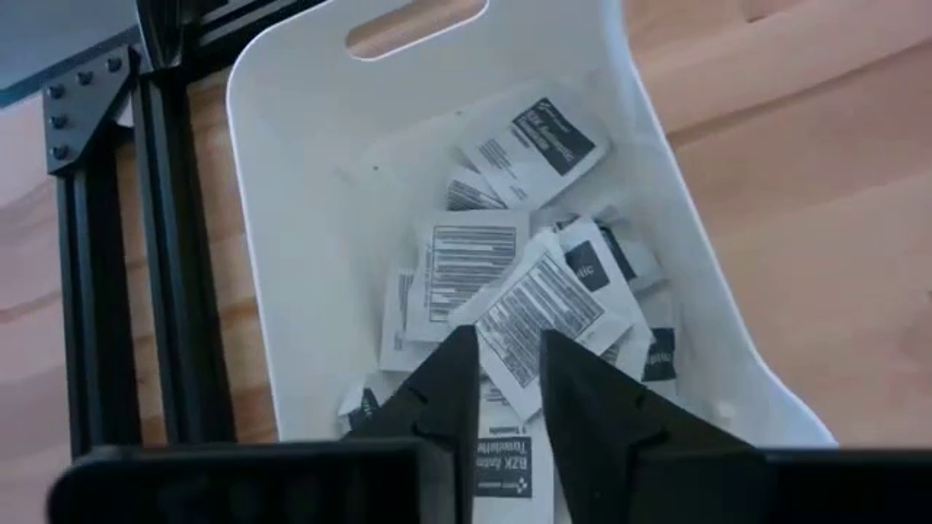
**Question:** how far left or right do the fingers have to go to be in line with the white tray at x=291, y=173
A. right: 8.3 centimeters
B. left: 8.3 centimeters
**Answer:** B.

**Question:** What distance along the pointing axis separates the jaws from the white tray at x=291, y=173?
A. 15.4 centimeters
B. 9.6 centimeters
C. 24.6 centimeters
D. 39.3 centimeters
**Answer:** B.

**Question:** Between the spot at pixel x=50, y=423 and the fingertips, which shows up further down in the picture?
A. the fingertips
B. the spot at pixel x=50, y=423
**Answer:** B.

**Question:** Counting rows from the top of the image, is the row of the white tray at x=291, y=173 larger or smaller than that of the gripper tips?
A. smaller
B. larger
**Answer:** A.

